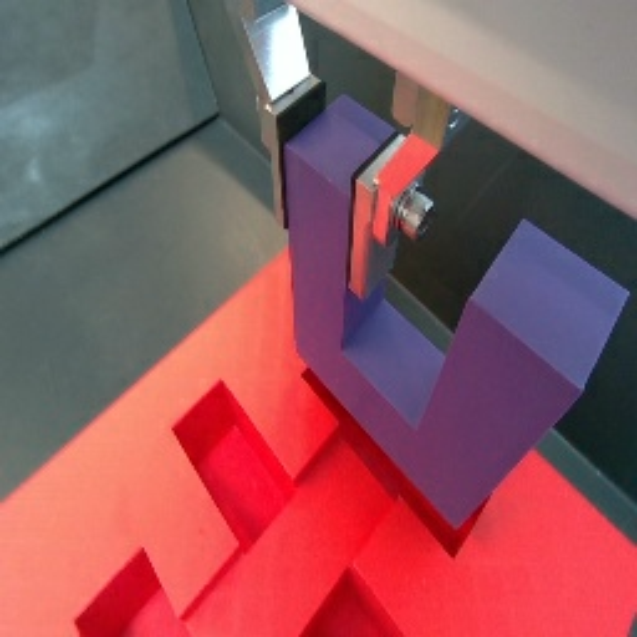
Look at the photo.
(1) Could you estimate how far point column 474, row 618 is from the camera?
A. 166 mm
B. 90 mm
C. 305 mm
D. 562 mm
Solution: A
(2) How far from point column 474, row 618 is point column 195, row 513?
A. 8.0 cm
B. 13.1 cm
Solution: B
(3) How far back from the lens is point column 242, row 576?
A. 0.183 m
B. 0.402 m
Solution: A
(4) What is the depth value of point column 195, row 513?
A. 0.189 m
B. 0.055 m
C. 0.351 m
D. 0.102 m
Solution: A
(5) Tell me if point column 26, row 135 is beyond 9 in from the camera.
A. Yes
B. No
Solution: A
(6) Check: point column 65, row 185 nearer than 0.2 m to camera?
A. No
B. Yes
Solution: A
